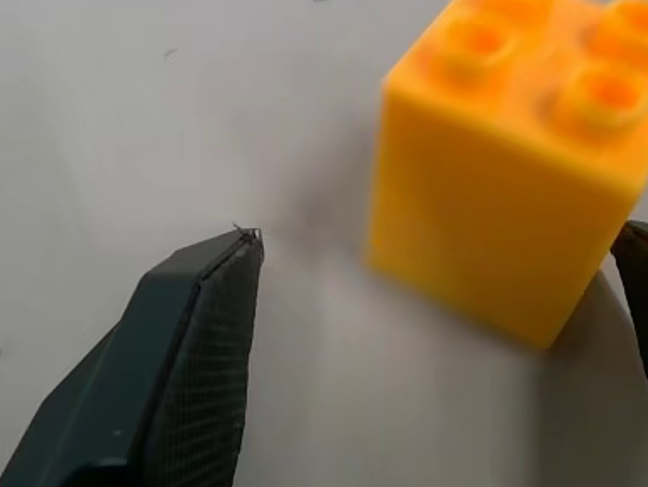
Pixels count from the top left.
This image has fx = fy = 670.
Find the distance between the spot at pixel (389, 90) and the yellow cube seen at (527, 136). 18 mm
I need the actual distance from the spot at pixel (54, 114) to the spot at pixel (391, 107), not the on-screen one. 78 mm
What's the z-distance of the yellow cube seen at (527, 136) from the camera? 74 mm
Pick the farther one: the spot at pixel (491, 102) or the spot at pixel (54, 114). The spot at pixel (54, 114)
